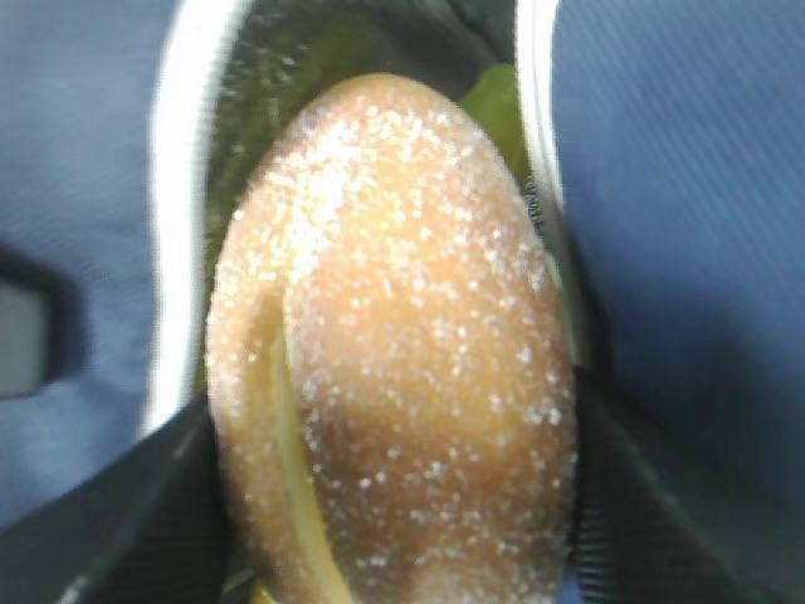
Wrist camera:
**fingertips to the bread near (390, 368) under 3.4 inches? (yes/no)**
Yes.

